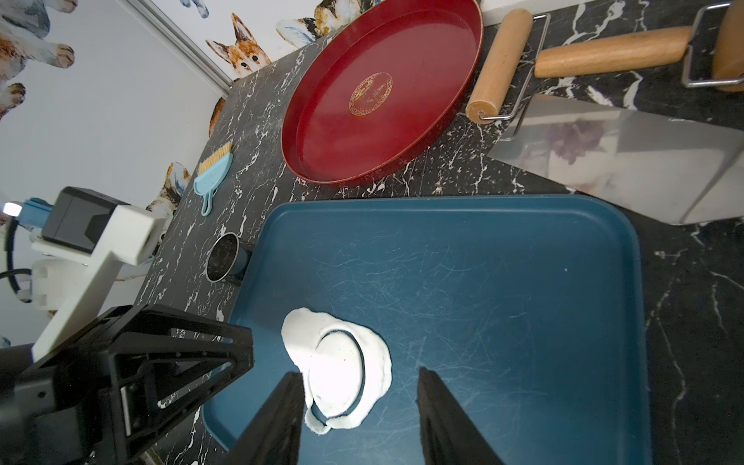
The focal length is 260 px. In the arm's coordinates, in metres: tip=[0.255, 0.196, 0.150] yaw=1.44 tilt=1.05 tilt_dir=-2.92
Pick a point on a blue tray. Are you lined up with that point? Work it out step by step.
Blue tray: at (494, 288)
Where the gripper would land if lowered straight down: (451, 384)
Error right in the picture ≈ 0.042 m
Error up in the picture ≈ 0.061 m
Picture right, in the arm's axes = (cos(yaw), sin(yaw)) = (cos(1.44), sin(1.44)) = (0.130, 0.991)
Picture up, in the arm's axes = (-sin(yaw), cos(yaw)) = (-0.991, 0.130)
Move = error right · picture right + error up · picture up = 0.042 · (0.130, 0.991) + 0.061 · (-0.991, 0.130) = (-0.055, 0.050) m
Goal = tip + move = (0.255, 0.196) + (-0.055, 0.050) = (0.200, 0.246) m
Distance to move = √((-0.055)² + 0.050²) = 0.074 m
Lined up (within 0.02 m)? 0.074 ≥ 0.02, so no
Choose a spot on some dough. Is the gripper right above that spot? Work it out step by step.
Dough: at (321, 349)
Where the gripper would land if lowered straight down: (451, 384)
Error right in the picture ≈ -0.120 m
Error up in the picture ≈ 0.027 m
Picture right, in the arm's axes = (cos(yaw), sin(yaw)) = (cos(1.44), sin(1.44)) = (0.130, 0.991)
Picture up, in the arm's axes = (-sin(yaw), cos(yaw)) = (-0.991, 0.130)
Move = error right · picture right + error up · picture up = -0.120 · (0.130, 0.991) + 0.027 · (-0.991, 0.130) = (-0.042, -0.115) m
Goal = tip + move = (0.255, 0.196) + (-0.042, -0.115) = (0.213, 0.081) m
Distance to move = √((-0.042)² + (-0.115)²) = 0.122 m
Lined up (within 0.02 m)? 0.122 ≥ 0.02, so no
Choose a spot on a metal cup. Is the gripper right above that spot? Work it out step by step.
Metal cup: at (228, 257)
Where the gripper would land if lowered straight down: (451, 384)
Error right in the picture ≈ -0.297 m
Error up in the picture ≈ 0.152 m
Picture right, in the arm's axes = (cos(yaw), sin(yaw)) = (cos(1.44), sin(1.44)) = (0.130, 0.991)
Picture up, in the arm's axes = (-sin(yaw), cos(yaw)) = (-0.991, 0.130)
Move = error right · picture right + error up · picture up = -0.297 · (0.130, 0.991) + 0.152 · (-0.991, 0.130) = (-0.189, -0.275) m
Goal = tip + move = (0.255, 0.196) + (-0.189, -0.275) = (0.066, -0.079) m
Distance to move = √((-0.189)² + (-0.275)²) = 0.334 m
Lined up (within 0.02 m)? 0.334 ≥ 0.02, so no
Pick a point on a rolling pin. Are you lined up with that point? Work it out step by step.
Rolling pin: at (636, 50)
Where the gripper would land if lowered straight down: (451, 384)
Error right in the picture ≈ 0.173 m
Error up in the picture ≈ 0.208 m
Picture right, in the arm's axes = (cos(yaw), sin(yaw)) = (cos(1.44), sin(1.44)) = (0.130, 0.991)
Picture up, in the arm's axes = (-sin(yaw), cos(yaw)) = (-0.991, 0.130)
Move = error right · picture right + error up · picture up = 0.173 · (0.130, 0.991) + 0.208 · (-0.991, 0.130) = (-0.184, 0.198) m
Goal = tip + move = (0.255, 0.196) + (-0.184, 0.198) = (0.071, 0.394) m
Distance to move = √((-0.184)² + 0.198²) = 0.270 m
Lined up (within 0.02 m)? 0.270 ≥ 0.02, so no
